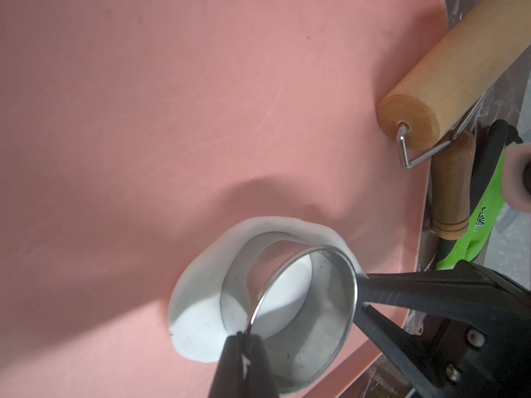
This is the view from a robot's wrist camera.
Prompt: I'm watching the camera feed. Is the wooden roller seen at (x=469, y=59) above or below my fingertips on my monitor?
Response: above

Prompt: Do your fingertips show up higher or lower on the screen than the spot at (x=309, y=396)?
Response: higher

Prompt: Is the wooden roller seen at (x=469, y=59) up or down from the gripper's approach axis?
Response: up

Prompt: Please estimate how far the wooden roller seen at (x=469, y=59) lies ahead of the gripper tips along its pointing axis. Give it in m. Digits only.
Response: 0.093

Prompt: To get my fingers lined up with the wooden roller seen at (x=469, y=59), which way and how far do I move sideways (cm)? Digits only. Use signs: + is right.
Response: 12.7

